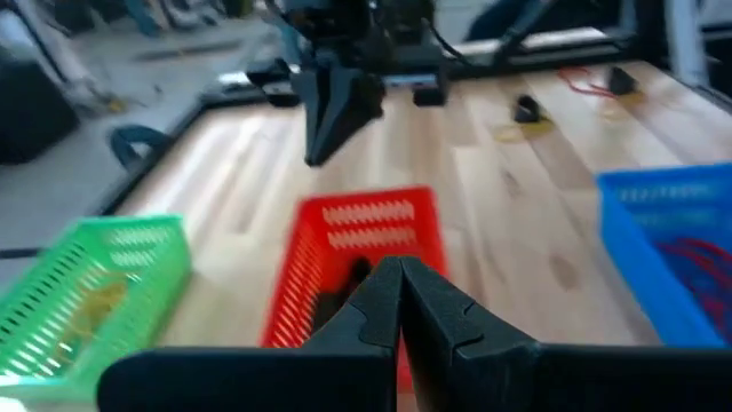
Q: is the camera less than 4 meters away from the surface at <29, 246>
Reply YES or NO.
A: YES
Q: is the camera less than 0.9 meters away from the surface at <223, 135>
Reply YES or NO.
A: YES
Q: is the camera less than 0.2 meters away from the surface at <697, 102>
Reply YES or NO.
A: NO
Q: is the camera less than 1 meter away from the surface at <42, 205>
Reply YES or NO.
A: NO
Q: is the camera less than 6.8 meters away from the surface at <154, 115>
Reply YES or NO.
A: YES
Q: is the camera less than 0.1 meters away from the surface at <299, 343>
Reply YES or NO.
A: NO
